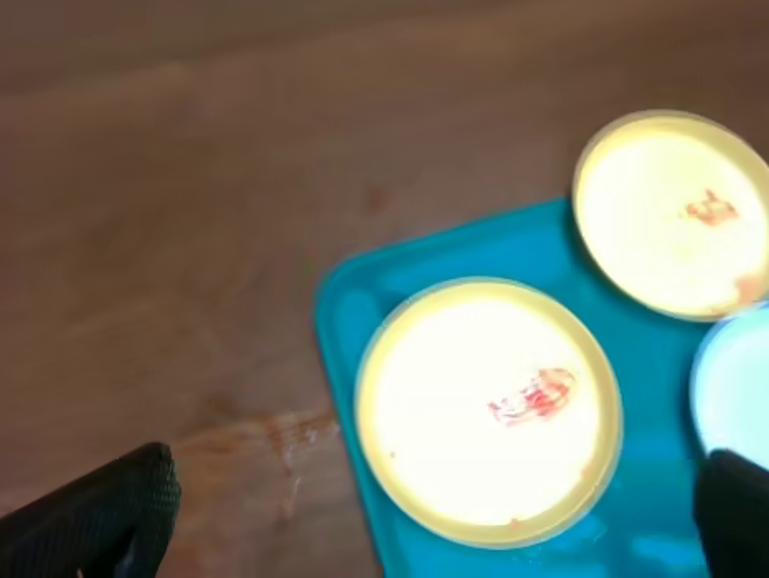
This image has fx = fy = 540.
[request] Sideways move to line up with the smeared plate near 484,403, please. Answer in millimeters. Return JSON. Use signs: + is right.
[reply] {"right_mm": 33}
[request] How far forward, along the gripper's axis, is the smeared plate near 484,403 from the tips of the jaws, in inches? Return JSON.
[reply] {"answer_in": 9.6}
